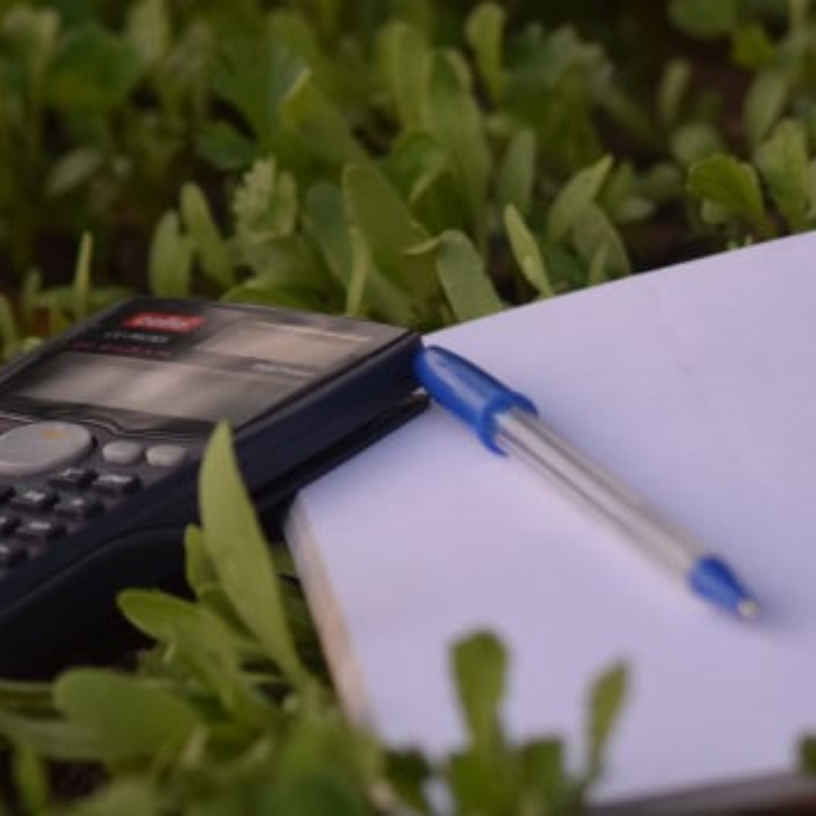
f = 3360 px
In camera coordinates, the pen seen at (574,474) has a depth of 85 cm.
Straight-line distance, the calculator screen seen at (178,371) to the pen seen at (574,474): 14 cm.
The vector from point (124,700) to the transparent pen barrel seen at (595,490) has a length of 13 cm.
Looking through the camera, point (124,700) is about 80 cm away.
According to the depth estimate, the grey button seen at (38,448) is 90 cm from the camera.
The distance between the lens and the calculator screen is 93 cm.
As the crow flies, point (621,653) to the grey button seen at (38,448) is 20 cm.
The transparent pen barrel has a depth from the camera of 84 cm.
